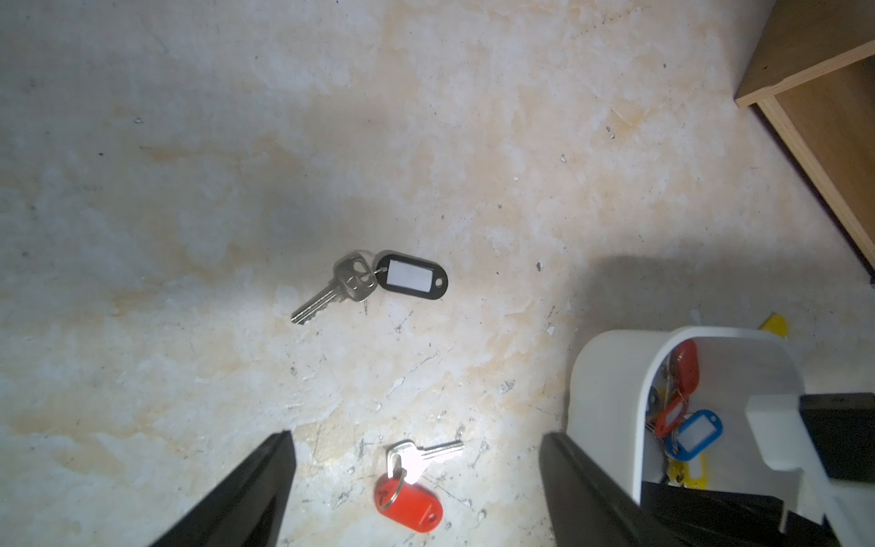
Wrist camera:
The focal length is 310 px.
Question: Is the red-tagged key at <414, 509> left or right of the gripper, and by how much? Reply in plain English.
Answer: To be in line with the red-tagged key at <414, 509>, the fingertips should slide 0.8 centimeters to the left.

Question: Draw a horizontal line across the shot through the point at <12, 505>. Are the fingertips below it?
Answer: No.

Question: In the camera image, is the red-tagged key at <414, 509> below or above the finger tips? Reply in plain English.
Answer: In the camera image, the red-tagged key at <414, 509> is below the finger tips.

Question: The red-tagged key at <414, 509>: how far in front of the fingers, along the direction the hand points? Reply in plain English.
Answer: To be level with the red-tagged key at <414, 509>, the gripper must still advance 4.6 centimeters.

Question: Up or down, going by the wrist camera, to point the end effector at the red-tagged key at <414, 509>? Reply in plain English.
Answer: In this camera frame, the fingers aim at the red-tagged key at <414, 509> once they move down.

